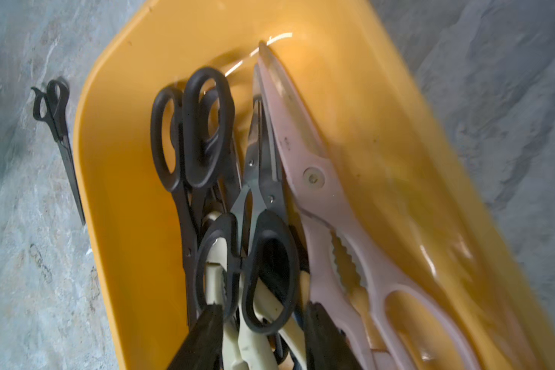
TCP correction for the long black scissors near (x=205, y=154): Left 3 cm, up 3 cm.
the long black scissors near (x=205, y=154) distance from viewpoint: 15 cm.
